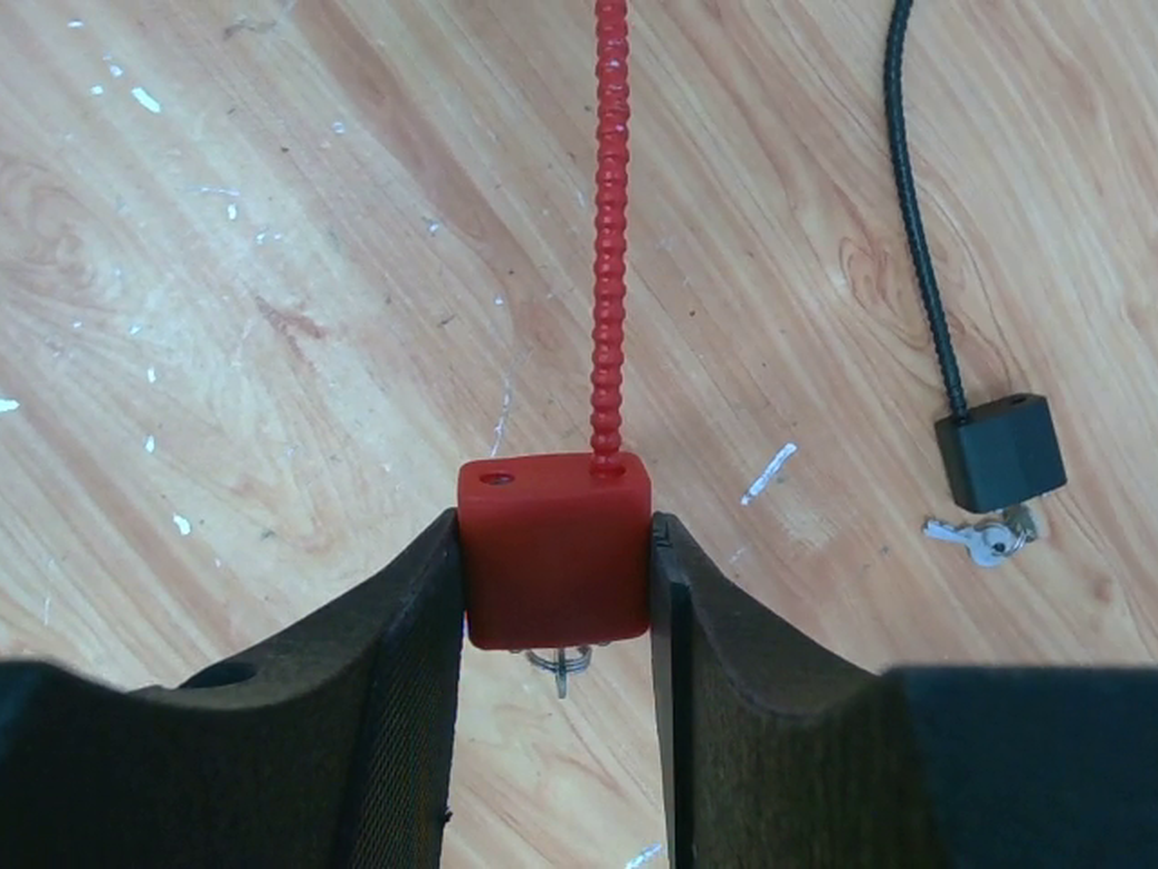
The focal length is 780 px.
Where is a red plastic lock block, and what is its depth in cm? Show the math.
Location: (552, 520)
Edges: (552, 454), (560, 646)
Size in pixels = sqrt((560 - 552)**2 + (646 - 454)**2) = 192 px
Real size ~ 3.4 cm
Distance = focal length * real size / size in pixels = 780 * 3.4 / 192 = 13.8 cm
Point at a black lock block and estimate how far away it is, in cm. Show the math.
Location: (999, 444)
Edges: (987, 404), (1015, 503)
Size in pixels = sqrt((1015 - 987)**2 + (503 - 404)**2) = 103 px
Real size ~ 3.4 cm
Distance = focal length * real size / size in pixels = 780 * 3.4 / 103 = 25.7 cm
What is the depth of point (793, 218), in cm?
25.0
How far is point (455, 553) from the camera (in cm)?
12.3
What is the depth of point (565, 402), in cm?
24.9
